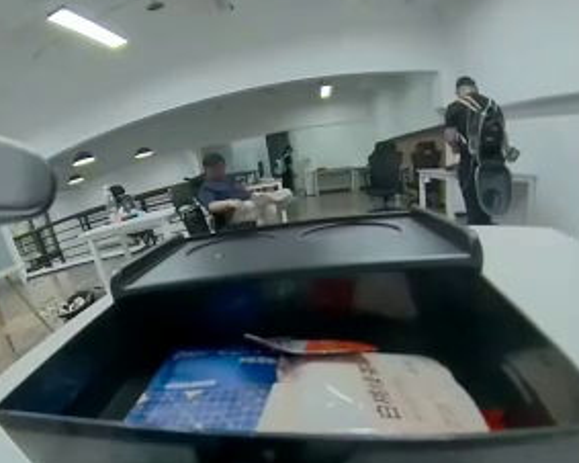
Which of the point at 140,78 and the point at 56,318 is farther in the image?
the point at 140,78

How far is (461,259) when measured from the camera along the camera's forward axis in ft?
0.561

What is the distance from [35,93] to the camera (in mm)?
3986

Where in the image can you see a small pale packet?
(369, 396)

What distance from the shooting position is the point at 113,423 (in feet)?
0.276

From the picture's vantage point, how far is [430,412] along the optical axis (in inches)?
4.67

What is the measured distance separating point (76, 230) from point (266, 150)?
3.455m

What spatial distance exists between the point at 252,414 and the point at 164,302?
0.098m

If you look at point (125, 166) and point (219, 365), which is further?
point (125, 166)

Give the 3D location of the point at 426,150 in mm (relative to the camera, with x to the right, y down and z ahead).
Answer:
(1990, -1258, 4691)

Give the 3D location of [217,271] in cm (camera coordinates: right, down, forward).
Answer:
(-4.5, 2.4, 19.5)

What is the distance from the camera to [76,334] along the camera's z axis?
5.85 inches

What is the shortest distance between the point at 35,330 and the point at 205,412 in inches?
128.30

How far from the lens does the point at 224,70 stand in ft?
13.954

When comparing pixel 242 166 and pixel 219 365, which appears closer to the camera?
pixel 219 365

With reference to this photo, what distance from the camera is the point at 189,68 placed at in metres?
4.216

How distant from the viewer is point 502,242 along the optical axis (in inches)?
18.01

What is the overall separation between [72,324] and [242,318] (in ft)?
0.984
